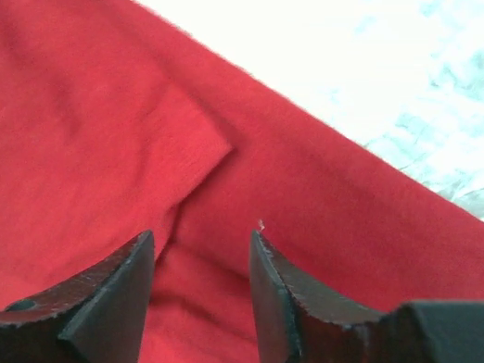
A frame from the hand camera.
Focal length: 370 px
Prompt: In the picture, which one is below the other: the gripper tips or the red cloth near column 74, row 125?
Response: The gripper tips.

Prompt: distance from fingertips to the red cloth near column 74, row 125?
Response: 9.4 centimeters.

